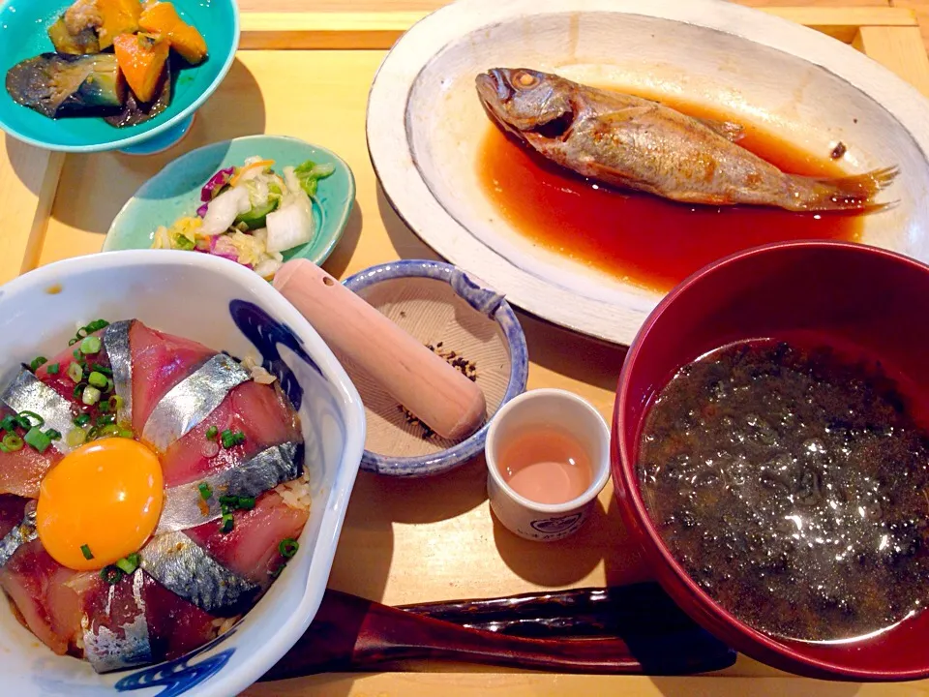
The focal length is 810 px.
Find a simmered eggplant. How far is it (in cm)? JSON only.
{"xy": [67, 83], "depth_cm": 40.6}
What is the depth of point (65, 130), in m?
0.40
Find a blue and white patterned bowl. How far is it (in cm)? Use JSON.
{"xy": [485, 308], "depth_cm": 33.5}
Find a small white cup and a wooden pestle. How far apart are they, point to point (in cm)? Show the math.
Small white cup: at (542, 418), depth: about 31.6 cm
Wooden pestle: at (384, 350), depth: about 31.7 cm
Difference across the image: about 6.7 cm
Depth difference = 31.7 - 31.6 = 0.1 cm
Straight-line distance = sqrt(difference across the image^2 + depth difference^2) = sqrt(6.7^2 + 0.1^2) = 6.7 cm
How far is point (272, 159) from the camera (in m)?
0.41
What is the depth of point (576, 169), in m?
0.44
